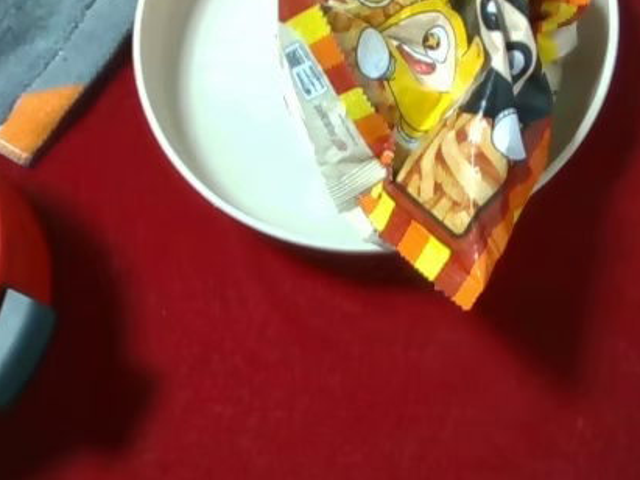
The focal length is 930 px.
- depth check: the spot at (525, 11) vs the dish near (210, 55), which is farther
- The dish near (210, 55).
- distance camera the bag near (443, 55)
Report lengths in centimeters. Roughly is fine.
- 40cm.
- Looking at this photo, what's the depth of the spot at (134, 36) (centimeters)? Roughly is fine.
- 42cm.
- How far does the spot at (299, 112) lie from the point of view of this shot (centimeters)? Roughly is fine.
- 38cm.
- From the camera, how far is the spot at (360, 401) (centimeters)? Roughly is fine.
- 40cm.
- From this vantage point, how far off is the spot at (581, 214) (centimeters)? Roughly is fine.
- 41cm.
